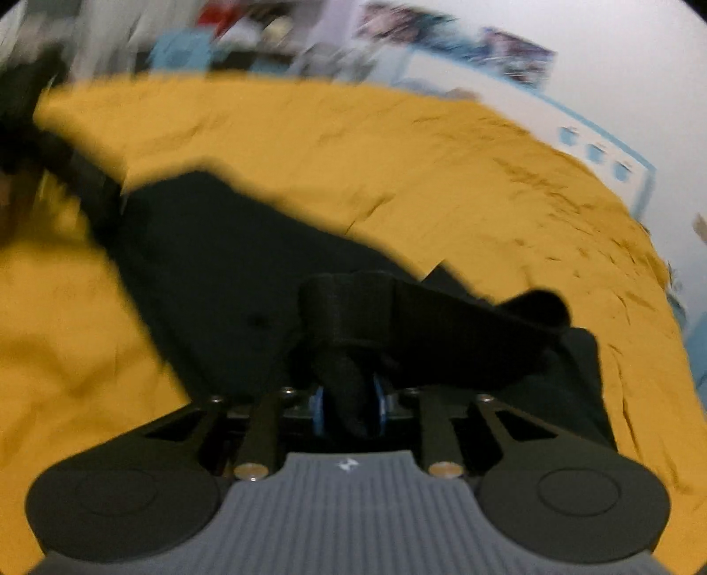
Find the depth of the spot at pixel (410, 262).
The depth at the spot at pixel (410, 262) is 29.5 cm.

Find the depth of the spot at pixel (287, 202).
The depth at the spot at pixel (287, 202) is 32.8 cm.

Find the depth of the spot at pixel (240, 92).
The depth at the spot at pixel (240, 92) is 72.5 cm.

